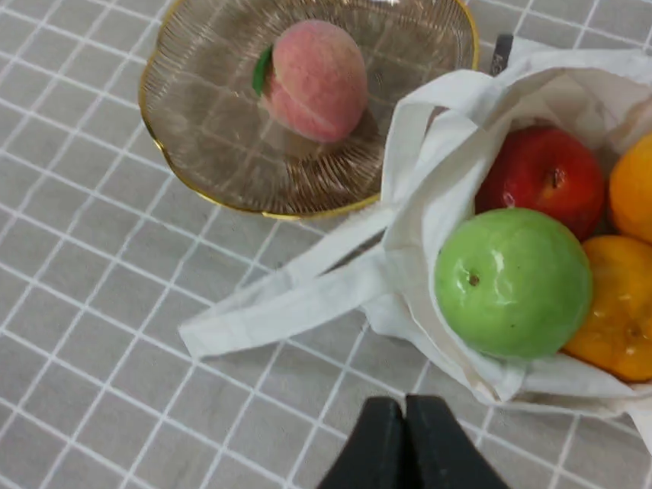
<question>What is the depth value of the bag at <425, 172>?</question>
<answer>0.393 metres</answer>
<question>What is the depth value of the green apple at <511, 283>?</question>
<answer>0.328 metres</answer>
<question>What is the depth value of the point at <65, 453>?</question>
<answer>0.465 metres</answer>
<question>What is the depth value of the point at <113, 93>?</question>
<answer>0.608 metres</answer>
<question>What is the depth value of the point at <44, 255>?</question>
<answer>0.545 metres</answer>
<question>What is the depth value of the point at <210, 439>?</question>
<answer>0.452 metres</answer>
